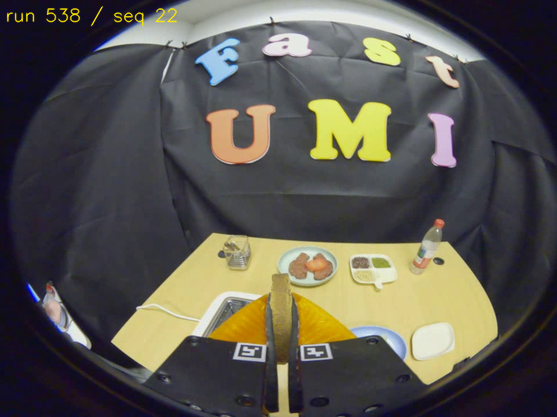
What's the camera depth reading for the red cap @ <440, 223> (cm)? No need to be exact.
41 centimeters
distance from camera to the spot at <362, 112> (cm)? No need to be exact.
65 centimeters
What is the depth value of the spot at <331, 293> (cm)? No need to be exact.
48 centimeters
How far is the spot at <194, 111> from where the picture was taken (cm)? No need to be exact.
75 centimeters
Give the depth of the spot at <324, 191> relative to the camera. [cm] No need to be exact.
80 centimeters
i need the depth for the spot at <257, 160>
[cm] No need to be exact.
80 centimeters
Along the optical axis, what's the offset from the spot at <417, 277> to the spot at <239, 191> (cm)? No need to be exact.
39 centimeters
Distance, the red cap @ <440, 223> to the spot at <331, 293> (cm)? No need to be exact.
42 centimeters
